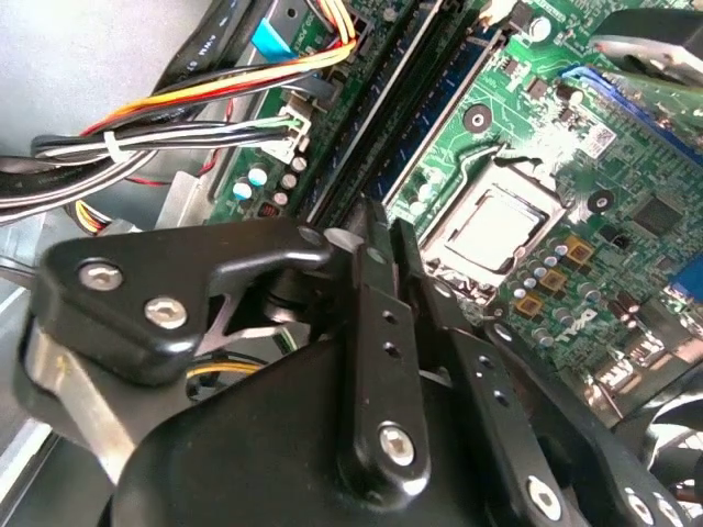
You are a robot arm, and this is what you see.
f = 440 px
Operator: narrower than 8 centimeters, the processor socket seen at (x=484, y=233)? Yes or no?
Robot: Yes.
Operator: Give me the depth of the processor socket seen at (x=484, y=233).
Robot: 20.4 centimeters.
